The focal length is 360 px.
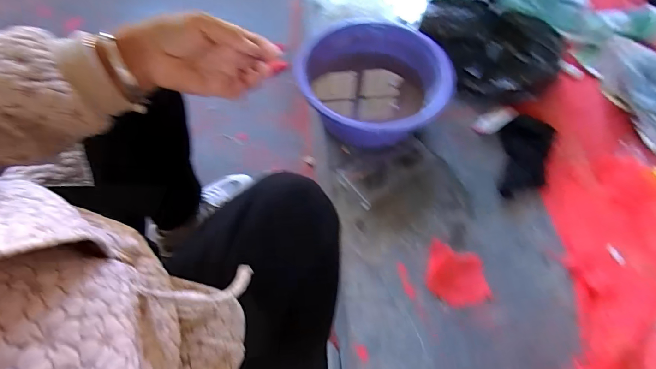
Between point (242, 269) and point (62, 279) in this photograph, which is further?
point (242, 269)

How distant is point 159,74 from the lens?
33.4 cm

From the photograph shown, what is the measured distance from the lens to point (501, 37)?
0.762 metres

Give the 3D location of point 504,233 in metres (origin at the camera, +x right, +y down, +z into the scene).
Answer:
(0.314, 0.087, 0.648)

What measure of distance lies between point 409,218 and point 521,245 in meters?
0.195

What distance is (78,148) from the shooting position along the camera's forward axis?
388mm

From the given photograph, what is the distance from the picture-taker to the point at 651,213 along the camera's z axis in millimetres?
680

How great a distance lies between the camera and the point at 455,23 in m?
0.787

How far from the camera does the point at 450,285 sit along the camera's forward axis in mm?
601

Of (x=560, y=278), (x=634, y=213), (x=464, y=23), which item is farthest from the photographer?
(x=464, y=23)

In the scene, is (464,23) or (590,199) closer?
(590,199)

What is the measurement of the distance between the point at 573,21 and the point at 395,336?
3.314 feet

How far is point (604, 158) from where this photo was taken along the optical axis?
74.1cm

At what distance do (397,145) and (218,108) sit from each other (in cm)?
53.1

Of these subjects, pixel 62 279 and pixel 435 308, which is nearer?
pixel 62 279

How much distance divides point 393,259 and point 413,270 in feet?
0.121

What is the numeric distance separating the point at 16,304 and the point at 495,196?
2.302ft

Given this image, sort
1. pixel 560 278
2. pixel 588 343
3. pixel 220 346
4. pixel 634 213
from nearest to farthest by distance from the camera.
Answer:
pixel 220 346 < pixel 588 343 < pixel 560 278 < pixel 634 213

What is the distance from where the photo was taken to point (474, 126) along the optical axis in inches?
29.57

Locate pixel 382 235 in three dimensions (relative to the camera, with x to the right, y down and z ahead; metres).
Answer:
(0.096, 0.089, 0.640)

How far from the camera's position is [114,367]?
18.8 centimetres

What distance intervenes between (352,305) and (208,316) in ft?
0.995

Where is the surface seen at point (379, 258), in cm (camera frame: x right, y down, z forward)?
(8.8, 12.5, 61.9)
